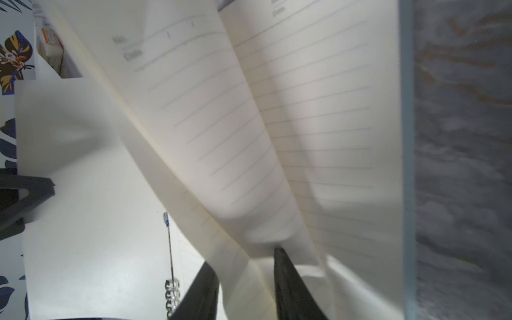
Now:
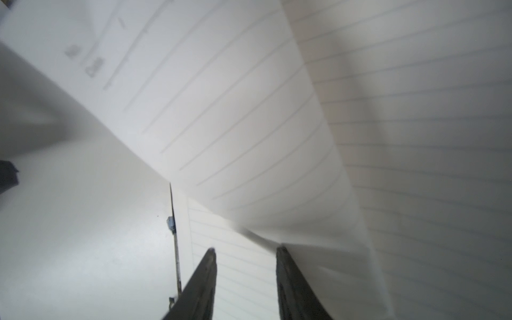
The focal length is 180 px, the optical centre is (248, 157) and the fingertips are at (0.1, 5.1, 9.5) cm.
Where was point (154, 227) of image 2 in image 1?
[153, 222]
